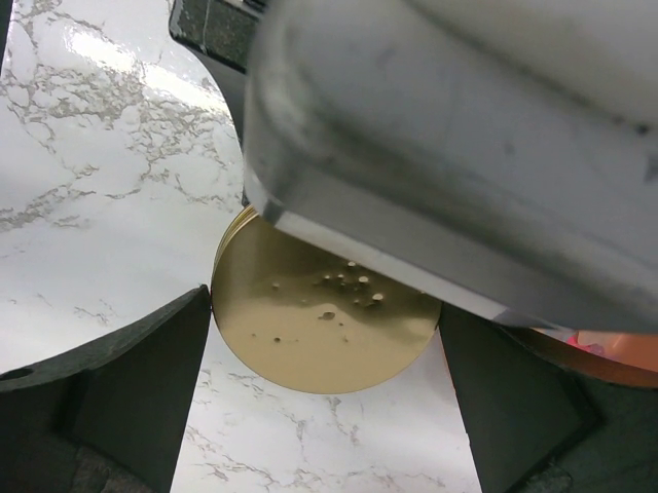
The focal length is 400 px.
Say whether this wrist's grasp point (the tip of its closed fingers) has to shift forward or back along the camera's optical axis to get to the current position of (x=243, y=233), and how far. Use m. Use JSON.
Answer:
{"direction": "back", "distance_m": 0.018}

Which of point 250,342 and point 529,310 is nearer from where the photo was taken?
point 529,310

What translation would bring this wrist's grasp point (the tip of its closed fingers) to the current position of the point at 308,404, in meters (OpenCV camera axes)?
(-0.009, 0.074, 0.094)

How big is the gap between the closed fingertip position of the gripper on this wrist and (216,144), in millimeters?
93

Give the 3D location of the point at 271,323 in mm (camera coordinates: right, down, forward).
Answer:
(-20, 27, 144)

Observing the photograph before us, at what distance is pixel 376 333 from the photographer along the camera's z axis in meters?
0.146

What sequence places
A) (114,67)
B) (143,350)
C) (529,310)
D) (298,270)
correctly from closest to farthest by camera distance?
1. (529,310)
2. (143,350)
3. (298,270)
4. (114,67)

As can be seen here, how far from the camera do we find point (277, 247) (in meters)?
0.133

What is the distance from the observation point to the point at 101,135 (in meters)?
0.185

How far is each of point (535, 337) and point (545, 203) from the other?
0.086 meters

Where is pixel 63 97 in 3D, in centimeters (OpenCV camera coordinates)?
(-11.9, -6.8, 17.9)

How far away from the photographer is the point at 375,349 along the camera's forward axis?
148mm

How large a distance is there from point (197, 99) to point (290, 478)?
23.8 centimetres

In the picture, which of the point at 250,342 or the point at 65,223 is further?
the point at 65,223

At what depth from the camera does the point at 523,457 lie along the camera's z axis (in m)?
0.085

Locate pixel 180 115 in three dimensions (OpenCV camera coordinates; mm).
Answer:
(-67, -60, 182)

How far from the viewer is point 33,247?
0.673 feet

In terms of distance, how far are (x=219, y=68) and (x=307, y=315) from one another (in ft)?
0.278

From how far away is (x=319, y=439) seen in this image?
0.253 m

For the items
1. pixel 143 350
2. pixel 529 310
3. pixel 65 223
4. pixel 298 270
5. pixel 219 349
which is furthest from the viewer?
pixel 219 349

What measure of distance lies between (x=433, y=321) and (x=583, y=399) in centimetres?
7.9

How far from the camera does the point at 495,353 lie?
99mm

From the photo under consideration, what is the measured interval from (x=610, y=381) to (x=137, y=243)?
0.660 feet

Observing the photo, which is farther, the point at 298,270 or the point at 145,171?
the point at 145,171

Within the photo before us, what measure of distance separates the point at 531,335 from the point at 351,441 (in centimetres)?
18.8

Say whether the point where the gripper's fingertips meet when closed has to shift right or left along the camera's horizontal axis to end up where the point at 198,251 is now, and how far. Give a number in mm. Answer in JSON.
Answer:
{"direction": "left", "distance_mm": 64}

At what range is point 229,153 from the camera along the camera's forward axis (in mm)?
189
